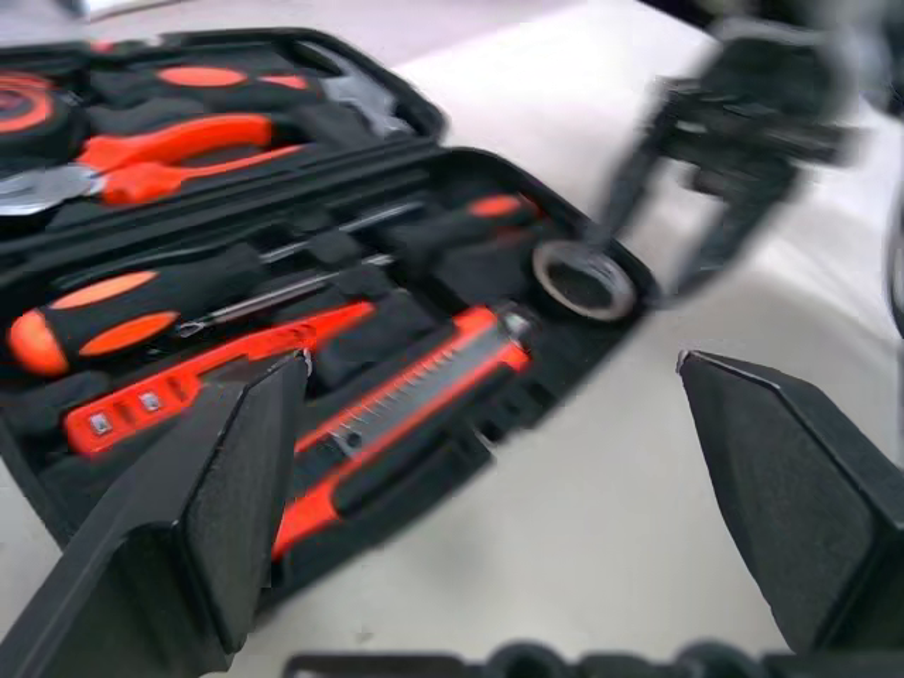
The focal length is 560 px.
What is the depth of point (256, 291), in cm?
19.7
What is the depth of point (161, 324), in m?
0.176
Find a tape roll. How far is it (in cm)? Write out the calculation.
Location: (582, 280)
Endpoints: (533, 255), (635, 306)
Span in the image = sqrt((635 - 533)**2 + (306 - 255)**2) = 114 px
Real span ~ 4.9 cm
Distance from the camera = focal length * real span / span in the image = 560 * 4.9 / 114 = 24.1 cm
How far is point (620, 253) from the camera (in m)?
0.246
